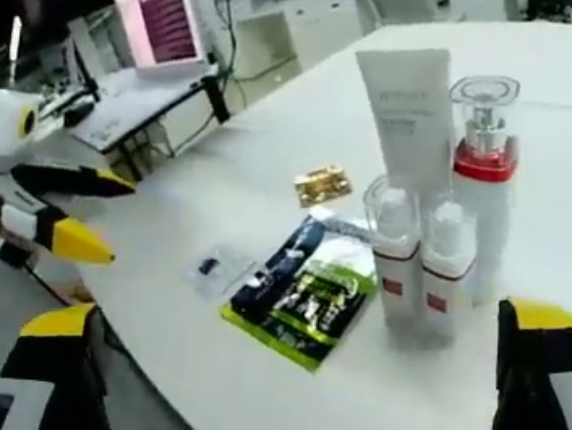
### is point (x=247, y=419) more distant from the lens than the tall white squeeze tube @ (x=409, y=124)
yes

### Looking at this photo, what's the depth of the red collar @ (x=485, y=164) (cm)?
16.5 centimetres

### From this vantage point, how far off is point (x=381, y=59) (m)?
0.182 metres

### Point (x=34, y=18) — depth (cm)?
92.2 centimetres

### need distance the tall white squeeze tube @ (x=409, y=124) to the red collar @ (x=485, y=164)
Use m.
0.054 metres

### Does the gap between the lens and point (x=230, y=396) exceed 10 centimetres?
yes

